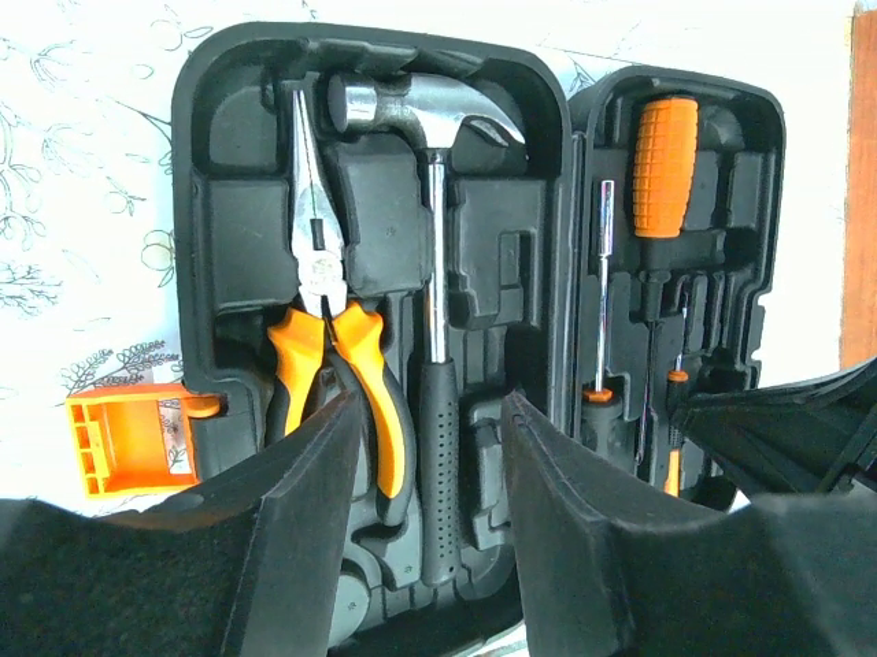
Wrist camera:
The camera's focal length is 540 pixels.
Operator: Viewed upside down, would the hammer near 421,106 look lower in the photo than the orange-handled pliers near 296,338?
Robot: yes
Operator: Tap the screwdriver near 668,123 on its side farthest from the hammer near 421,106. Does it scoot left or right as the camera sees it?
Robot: left
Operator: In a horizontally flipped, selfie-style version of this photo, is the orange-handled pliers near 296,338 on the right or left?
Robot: right
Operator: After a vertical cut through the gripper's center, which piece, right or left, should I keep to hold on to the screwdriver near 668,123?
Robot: right
